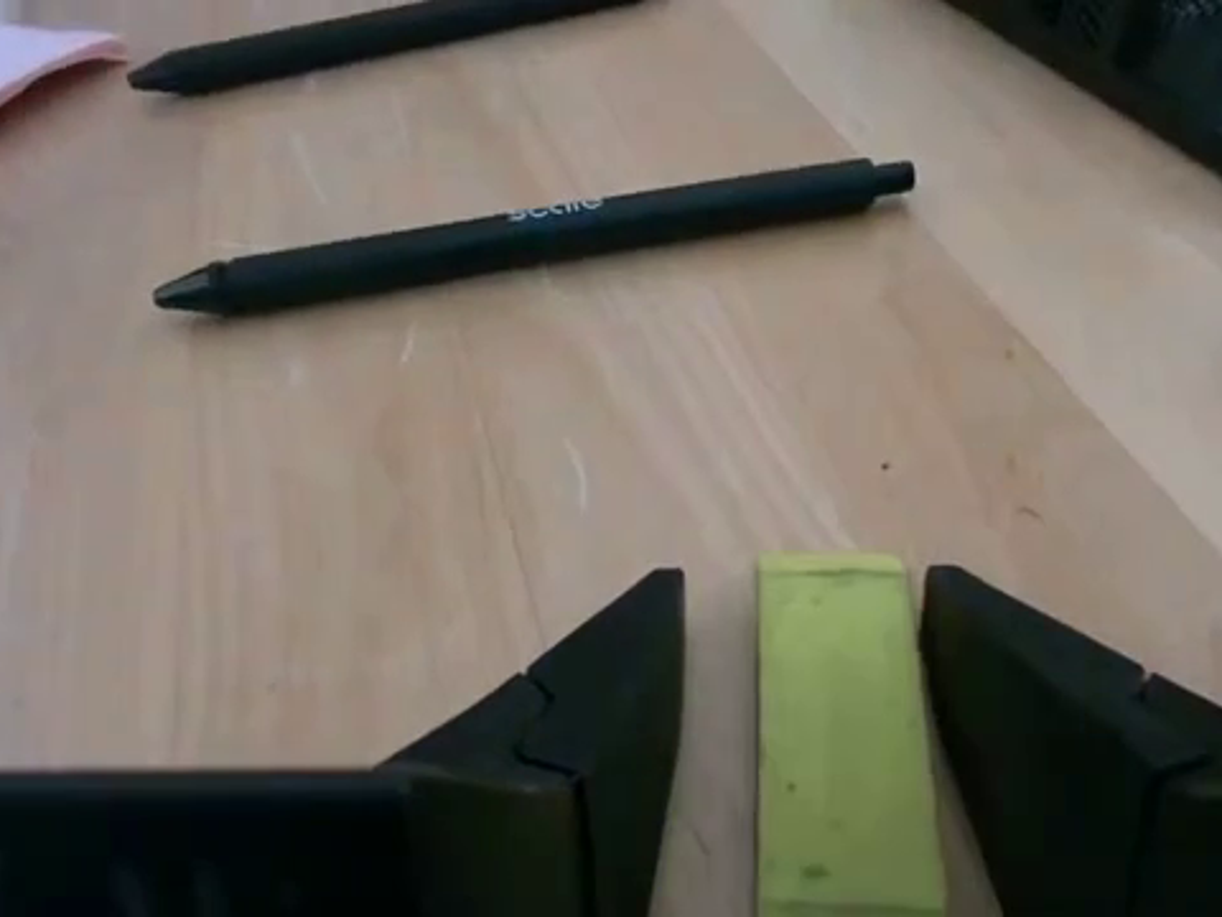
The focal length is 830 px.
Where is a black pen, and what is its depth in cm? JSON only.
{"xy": [574, 230], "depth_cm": 14.6}
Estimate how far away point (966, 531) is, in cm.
11.3
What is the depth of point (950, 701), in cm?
9.4
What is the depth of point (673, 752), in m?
0.09
